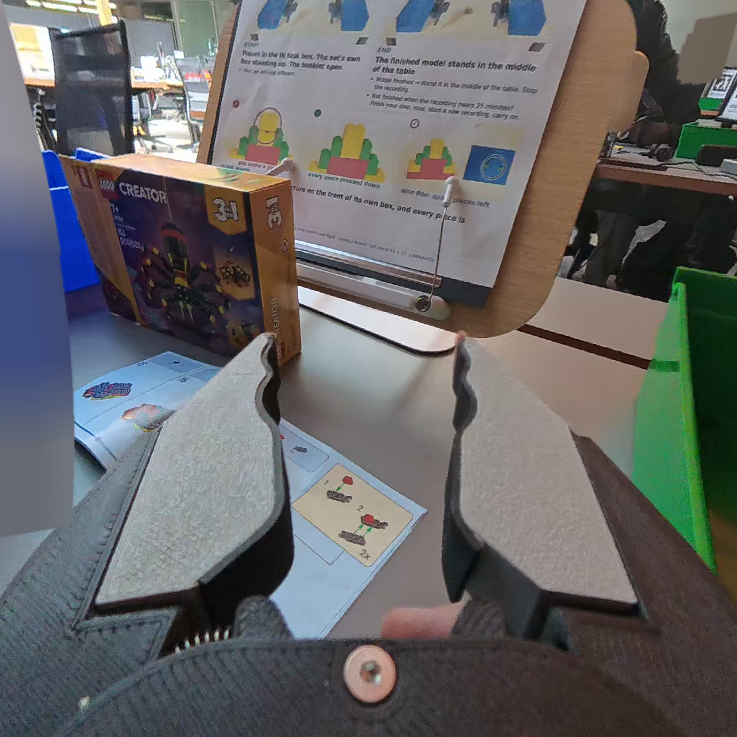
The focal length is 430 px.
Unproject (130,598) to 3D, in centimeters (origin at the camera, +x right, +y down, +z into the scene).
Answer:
(-3.4, 3.3, 6.0)

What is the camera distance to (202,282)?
13.14 inches

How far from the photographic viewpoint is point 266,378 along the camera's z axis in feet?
0.359

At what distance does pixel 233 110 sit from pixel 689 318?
0.410 meters

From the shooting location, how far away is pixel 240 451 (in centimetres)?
8.6

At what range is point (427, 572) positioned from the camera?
215 mm

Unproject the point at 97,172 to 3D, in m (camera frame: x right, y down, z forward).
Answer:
(-0.206, -0.147, 0.330)

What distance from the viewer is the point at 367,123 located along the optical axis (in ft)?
1.120

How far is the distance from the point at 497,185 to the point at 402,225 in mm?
73

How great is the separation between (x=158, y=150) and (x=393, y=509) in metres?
5.116

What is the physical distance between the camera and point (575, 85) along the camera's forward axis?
28.3 cm

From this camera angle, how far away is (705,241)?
1.518 meters

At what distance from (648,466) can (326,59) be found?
14.72 inches

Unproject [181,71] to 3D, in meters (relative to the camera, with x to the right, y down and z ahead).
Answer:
(-2.084, -3.290, 4.876)

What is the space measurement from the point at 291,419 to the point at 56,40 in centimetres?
186.8

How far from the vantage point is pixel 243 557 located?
0.066m

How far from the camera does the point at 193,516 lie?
7.2 centimetres

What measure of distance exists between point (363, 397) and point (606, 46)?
0.278 metres
